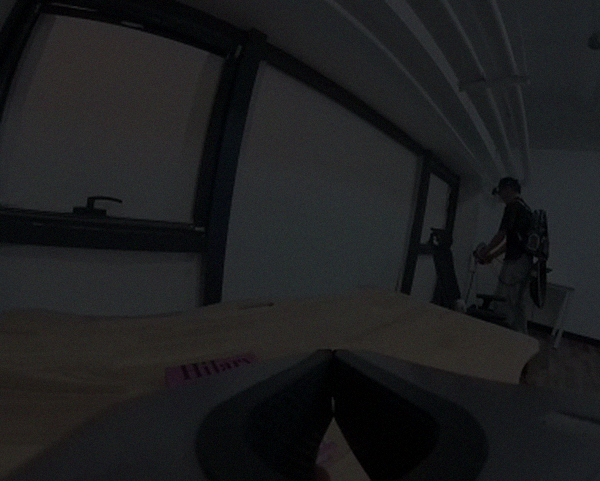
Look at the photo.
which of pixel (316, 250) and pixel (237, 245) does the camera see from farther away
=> pixel (316, 250)
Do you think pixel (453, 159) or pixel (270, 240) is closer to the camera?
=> pixel (270, 240)
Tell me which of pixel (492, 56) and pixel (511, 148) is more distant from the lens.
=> pixel (511, 148)
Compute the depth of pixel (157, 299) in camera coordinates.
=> ~92.6 centimeters
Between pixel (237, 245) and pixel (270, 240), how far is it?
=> ~17.3 centimeters
